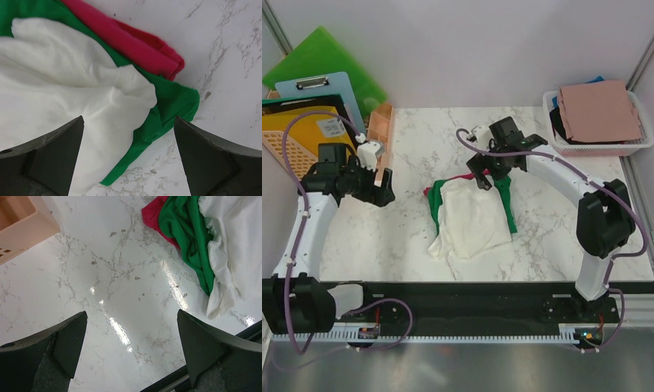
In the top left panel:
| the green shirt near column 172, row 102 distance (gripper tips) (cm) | 8 |
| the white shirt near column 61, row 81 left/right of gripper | left |
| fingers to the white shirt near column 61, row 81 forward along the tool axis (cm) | 4 |
